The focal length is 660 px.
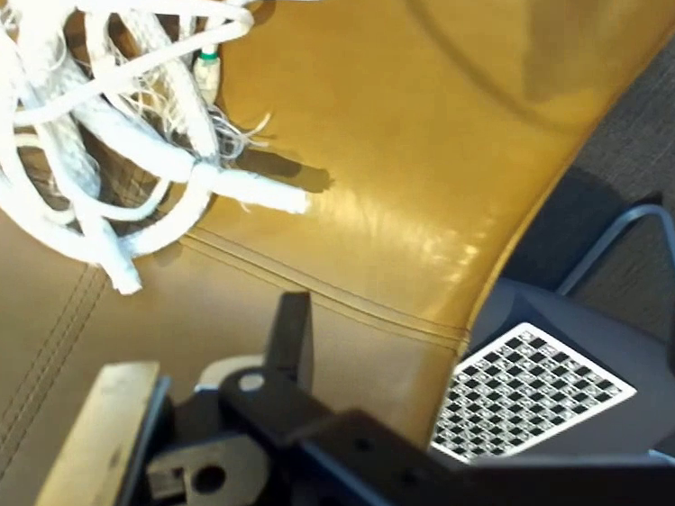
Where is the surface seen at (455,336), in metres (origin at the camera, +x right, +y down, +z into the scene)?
(0.065, 0.046, 0.360)

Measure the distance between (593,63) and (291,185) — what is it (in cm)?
16.0

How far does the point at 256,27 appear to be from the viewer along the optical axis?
0.996 ft

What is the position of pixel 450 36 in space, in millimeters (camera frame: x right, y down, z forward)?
(49, -94, 283)

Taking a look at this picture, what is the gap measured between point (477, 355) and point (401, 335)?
0.540 meters

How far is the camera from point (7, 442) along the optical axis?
30.9 centimetres

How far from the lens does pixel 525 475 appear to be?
0.302ft

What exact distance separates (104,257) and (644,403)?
0.770 metres

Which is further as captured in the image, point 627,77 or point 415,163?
point 415,163

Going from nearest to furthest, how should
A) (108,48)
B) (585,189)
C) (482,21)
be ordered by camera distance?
(482,21), (108,48), (585,189)

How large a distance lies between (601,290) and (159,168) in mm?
1175

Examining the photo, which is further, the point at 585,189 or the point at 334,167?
the point at 585,189

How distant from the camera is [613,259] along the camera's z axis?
1.272 m

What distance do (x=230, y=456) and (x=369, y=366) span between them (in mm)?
245

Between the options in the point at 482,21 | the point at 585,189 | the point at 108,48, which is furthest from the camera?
the point at 585,189

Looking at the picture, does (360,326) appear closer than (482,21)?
No

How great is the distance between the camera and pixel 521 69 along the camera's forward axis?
0.285 metres

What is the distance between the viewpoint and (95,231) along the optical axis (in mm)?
341

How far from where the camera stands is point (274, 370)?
0.120m

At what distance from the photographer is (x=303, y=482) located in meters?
0.098

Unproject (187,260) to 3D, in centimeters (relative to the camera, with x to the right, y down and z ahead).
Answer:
(-8.0, 0.4, 36.1)

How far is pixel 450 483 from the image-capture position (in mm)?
84
